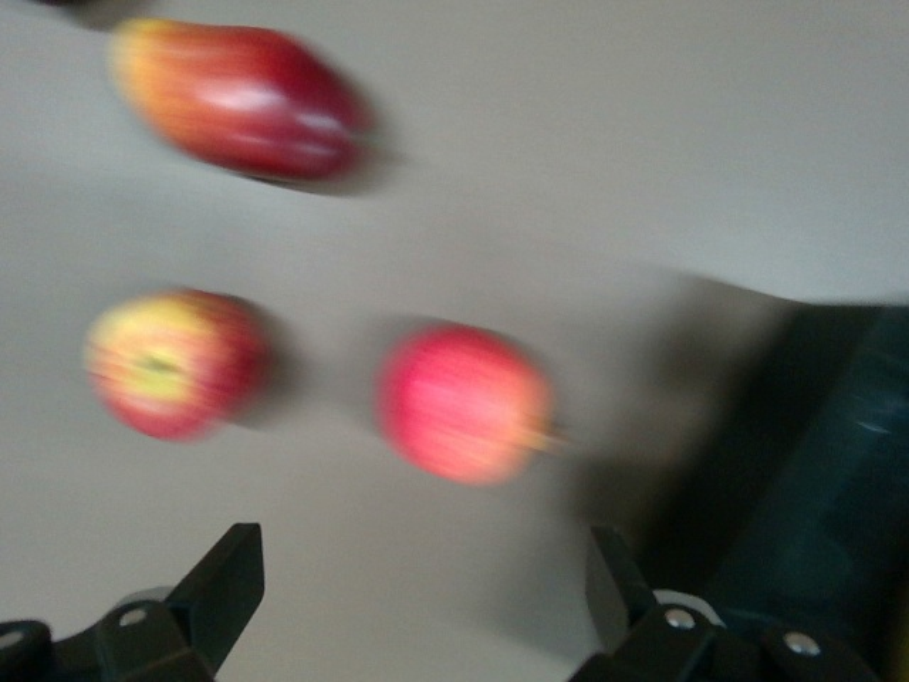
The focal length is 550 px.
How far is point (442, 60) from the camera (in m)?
0.28
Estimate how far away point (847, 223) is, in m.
0.29
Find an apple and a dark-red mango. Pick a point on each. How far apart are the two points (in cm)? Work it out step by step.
Apple: pixel (172, 363), depth ≈ 25.1 cm
Dark-red mango: pixel (235, 100), depth ≈ 23.8 cm
Difference in the image plane ≈ 12.0 cm
Depth difference = 25.1 - 23.8 = 1.3 cm
Distance = √(difference in the image plane² + depth difference²) = √(12.0² + 1.3²) = 12.1 cm
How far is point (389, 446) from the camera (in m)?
0.32
